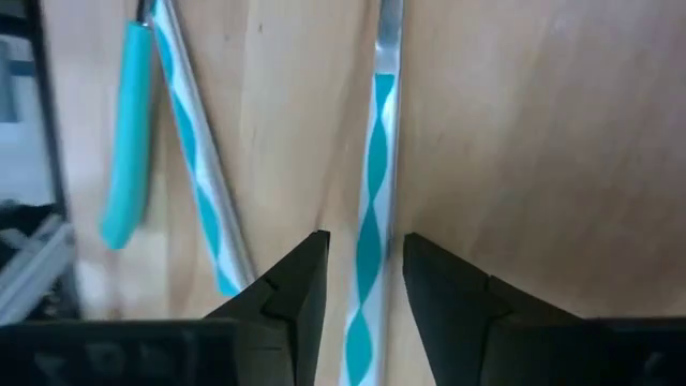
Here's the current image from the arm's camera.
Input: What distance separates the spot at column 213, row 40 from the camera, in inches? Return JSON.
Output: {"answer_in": 4.4}
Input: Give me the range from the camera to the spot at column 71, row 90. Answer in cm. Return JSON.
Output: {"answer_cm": 15.7}
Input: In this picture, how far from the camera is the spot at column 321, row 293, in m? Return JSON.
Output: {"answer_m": 0.087}
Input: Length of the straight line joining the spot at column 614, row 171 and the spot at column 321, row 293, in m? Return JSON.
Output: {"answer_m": 0.071}
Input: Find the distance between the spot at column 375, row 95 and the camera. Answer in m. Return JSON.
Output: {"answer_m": 0.092}
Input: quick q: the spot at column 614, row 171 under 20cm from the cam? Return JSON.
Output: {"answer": true}
